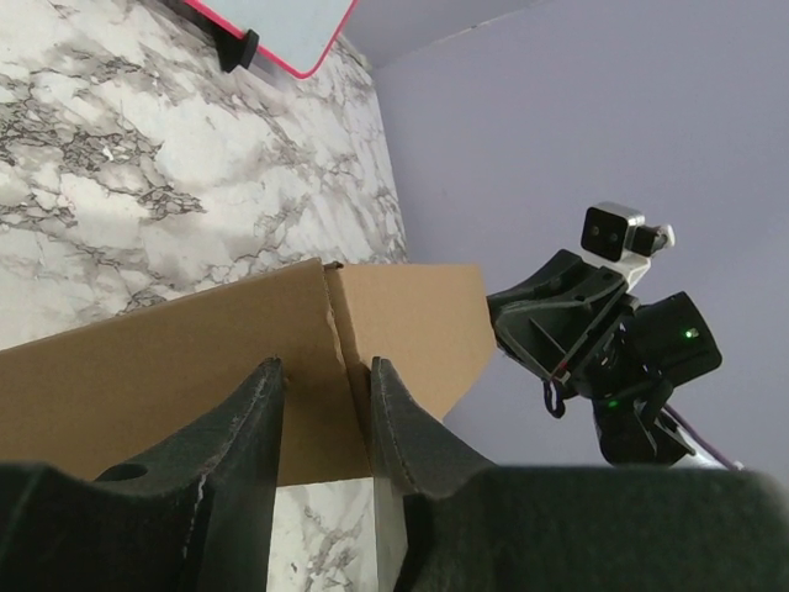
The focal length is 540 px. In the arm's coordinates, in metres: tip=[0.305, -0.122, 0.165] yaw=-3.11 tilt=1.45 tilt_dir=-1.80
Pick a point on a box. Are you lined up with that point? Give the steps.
Box: at (72, 400)
Where the gripper would land if lowered vertically: (173, 391)
Gap right in the picture: about -0.004 m
Gap up in the picture: about 0.001 m
Picture right, in the arm's axes = (cos(yaw), sin(yaw)) = (cos(-3.11), sin(-3.11)) = (-1.000, -0.032)
Picture up, in the arm's axes = (-sin(yaw), cos(yaw)) = (0.032, -1.000)
Move = gap right * picture right + gap up * picture up = -0.004 * (-1.000, -0.032) + 0.001 * (0.032, -1.000) = (0.004, -0.001) m
Goal = tip + move = (0.305, -0.122) + (0.004, -0.001) = (0.309, -0.123) m
Length of the move = sqrt(0.004^2 + (-0.001)^2) = 0.004 m
Lined up (within 0.02 m)? 0.004 < 0.02, so yes
